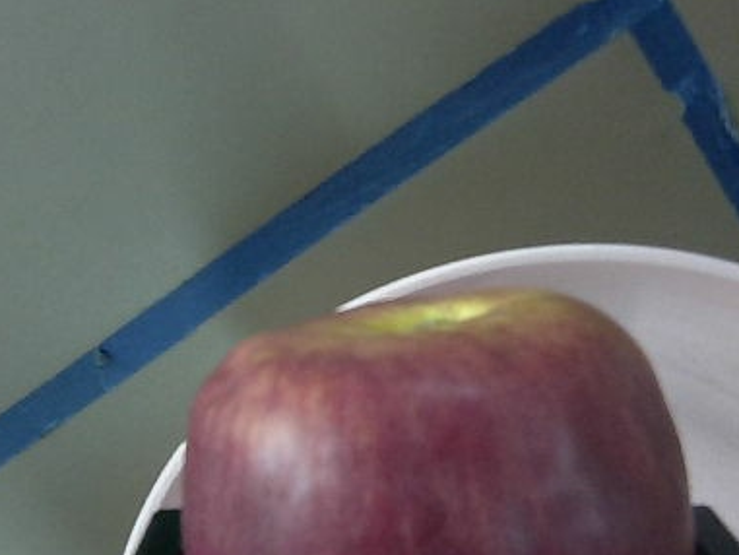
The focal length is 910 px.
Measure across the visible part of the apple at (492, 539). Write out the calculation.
Actual size ≈ 7.1 cm
Endpoints: (183, 539), (693, 539)
Size in the image = 693 − 183 = 510 px
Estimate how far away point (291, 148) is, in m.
0.19
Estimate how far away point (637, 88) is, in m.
0.19
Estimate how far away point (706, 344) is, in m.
0.18
